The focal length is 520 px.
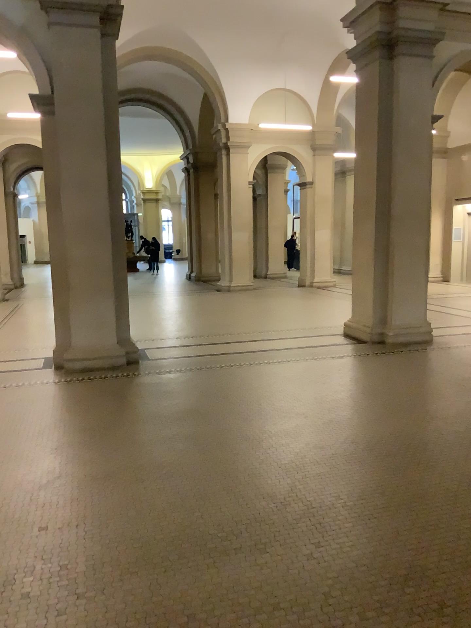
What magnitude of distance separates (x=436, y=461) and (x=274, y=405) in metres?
1.59

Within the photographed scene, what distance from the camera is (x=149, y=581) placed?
2.34 meters

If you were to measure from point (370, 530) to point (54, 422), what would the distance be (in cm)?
281

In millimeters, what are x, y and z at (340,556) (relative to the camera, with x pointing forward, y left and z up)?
(2490, -509, -1195)

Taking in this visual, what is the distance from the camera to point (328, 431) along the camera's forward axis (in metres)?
4.07

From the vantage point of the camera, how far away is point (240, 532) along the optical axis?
271 centimetres

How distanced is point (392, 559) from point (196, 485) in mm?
1253

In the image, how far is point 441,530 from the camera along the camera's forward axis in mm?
2697

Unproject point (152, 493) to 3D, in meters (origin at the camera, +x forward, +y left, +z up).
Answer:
(3.15, 0.50, -1.13)

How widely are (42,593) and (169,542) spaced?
0.63 meters

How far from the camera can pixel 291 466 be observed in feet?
11.4

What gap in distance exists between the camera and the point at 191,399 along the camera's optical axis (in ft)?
16.1

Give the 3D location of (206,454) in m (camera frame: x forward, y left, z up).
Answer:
(3.71, 0.20, -1.05)

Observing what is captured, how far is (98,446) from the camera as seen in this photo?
3.87 metres

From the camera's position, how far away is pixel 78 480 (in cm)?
333

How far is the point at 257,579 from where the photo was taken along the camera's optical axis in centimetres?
234
